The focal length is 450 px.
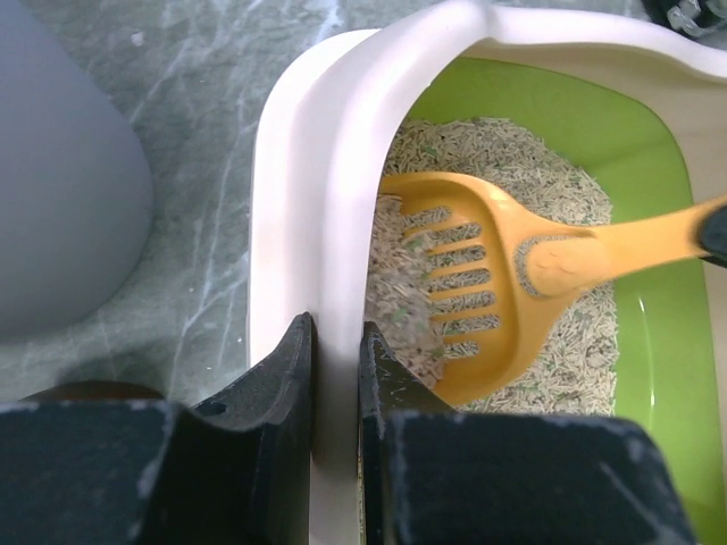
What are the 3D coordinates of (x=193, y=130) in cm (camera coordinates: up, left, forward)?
(10.7, 12.4, 32.5)

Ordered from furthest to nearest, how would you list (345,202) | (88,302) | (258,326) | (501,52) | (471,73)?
1. (88,302)
2. (471,73)
3. (258,326)
4. (501,52)
5. (345,202)

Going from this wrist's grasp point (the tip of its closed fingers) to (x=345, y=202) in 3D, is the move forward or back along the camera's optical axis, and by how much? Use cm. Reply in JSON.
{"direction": "back", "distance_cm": 1.9}

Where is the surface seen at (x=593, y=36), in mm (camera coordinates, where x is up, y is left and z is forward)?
(94, -91, 172)

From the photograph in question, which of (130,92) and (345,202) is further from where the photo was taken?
(130,92)

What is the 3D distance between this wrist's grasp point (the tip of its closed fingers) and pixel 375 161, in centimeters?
5.5

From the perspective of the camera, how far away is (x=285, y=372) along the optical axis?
0.095m

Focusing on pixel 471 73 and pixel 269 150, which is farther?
pixel 471 73

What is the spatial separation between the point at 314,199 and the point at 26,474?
0.123 m

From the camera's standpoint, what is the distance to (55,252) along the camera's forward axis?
219 mm

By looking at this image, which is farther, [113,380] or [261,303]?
[113,380]

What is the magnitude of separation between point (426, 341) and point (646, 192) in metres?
0.183

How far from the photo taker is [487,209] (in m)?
0.186

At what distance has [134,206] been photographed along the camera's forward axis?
11.55 inches

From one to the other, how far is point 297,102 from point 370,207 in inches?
3.59

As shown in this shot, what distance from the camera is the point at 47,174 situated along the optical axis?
0.191m

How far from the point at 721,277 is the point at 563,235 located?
172 mm

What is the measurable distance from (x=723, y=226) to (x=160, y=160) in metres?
0.328

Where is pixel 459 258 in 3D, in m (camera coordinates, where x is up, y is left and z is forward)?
(0.008, -0.045, 0.205)

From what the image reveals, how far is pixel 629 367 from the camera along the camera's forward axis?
31.0cm

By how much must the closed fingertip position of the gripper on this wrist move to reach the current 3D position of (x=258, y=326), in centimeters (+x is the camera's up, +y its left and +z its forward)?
(-0.5, 3.9, 4.4)

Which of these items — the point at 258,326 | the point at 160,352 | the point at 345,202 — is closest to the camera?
the point at 345,202

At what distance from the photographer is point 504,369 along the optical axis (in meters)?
0.190

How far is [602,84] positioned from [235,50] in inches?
9.89

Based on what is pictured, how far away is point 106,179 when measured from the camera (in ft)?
0.833

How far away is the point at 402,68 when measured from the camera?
0.422ft

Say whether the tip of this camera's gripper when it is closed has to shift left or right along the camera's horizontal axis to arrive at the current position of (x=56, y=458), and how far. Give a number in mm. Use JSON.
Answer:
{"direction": "left", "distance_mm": 16}
